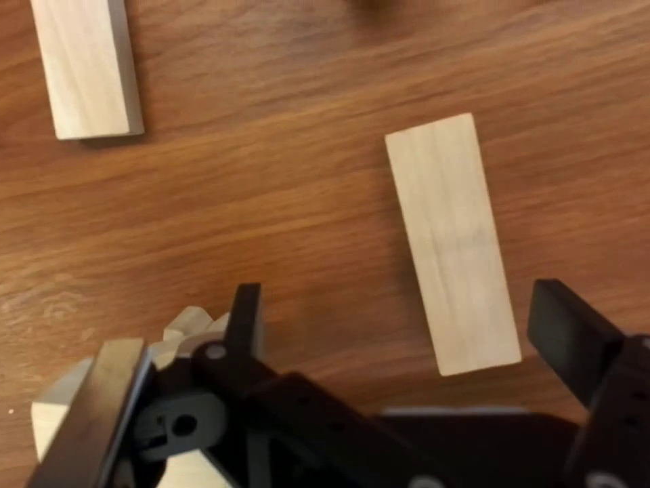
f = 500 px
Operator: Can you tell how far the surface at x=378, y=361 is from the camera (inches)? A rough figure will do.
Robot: I'd say 8 inches.
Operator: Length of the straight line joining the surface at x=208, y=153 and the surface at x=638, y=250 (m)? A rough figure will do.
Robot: It's about 0.17 meters.
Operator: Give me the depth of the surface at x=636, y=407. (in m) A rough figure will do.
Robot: About 0.09 meters.
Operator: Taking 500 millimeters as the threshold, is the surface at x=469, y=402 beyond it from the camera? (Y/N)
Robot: N
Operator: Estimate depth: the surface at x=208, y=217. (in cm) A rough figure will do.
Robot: Roughly 21 centimeters.
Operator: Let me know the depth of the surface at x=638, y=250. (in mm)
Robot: That's 187 millimeters.
